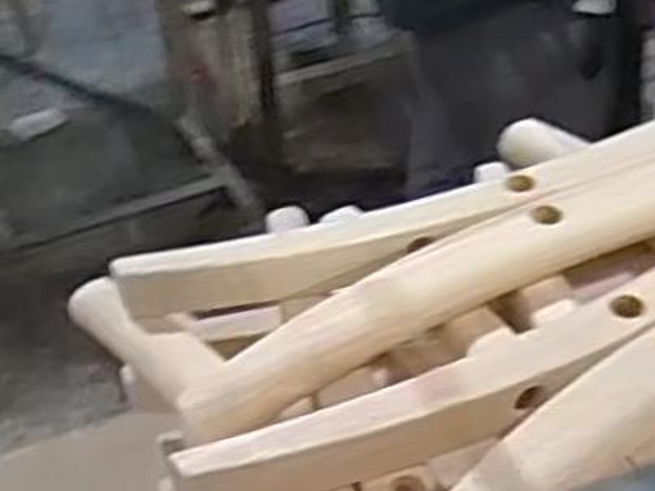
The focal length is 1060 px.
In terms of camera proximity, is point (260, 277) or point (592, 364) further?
point (260, 277)

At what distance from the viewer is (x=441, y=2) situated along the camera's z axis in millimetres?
1302

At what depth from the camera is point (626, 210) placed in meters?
0.60

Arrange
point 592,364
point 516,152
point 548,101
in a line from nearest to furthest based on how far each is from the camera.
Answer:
1. point 592,364
2. point 516,152
3. point 548,101

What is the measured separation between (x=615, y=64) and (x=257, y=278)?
0.88 meters

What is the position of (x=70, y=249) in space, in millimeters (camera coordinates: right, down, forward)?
(-539, 9, 2262)

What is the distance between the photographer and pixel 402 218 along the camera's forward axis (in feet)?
1.98

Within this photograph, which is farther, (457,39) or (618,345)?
(457,39)

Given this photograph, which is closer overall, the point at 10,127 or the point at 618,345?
the point at 618,345

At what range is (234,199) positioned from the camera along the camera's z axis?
2.35 meters

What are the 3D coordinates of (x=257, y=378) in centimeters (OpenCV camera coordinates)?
(-3.3, 6.3, 50.9)

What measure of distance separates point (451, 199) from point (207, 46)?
2.04 m

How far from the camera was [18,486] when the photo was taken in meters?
0.72

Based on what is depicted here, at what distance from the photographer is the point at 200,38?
2.56m

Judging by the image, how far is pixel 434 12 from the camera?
1.31 meters

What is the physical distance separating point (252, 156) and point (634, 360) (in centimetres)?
188.5

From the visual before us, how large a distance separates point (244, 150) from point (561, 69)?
115.3 cm

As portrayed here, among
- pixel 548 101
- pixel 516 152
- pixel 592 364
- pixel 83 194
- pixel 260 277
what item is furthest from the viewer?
pixel 83 194

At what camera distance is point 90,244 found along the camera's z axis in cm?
229.1

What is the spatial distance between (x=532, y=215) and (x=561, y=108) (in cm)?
75.2

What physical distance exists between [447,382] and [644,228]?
0.18 meters

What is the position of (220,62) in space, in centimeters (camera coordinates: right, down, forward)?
(-25.6, -43.7, 255.7)

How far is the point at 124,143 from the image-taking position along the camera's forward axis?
105.23 inches
